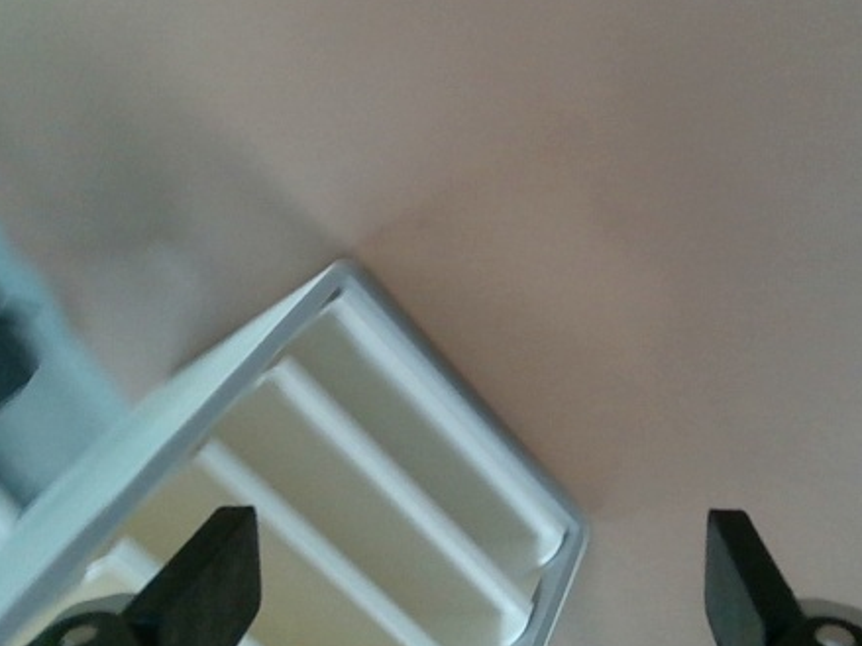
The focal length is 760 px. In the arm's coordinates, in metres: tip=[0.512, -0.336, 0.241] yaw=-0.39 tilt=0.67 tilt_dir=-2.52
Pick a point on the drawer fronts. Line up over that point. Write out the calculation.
Drawer fronts: pixel (360, 462)
Where the gripper would land: (717, 97)
Offset right in the picture ≈ -0.180 m
Offset up in the picture ≈ -0.246 m
Picture right, in the arm's axes = (cos(yaw), sin(yaw)) = (cos(-0.39), sin(-0.39)) = (0.925, -0.380)
Picture up, in the arm's axes = (-sin(yaw), cos(yaw)) = (0.380, 0.925)
Move = offset right × picture right + offset up × picture up = -0.180 × (0.925, -0.380) + (-0.246) × (0.380, 0.925) = (-0.260, -0.159) m
Target = tip + move = (0.512, -0.336) + (-0.260, -0.159) = (0.252, -0.495) m
Distance to move = √((-0.260)² + (-0.159)²) = 0.305 m
Already lined up (within 0.02 m)? 0.305 ≥ 0.02, so no
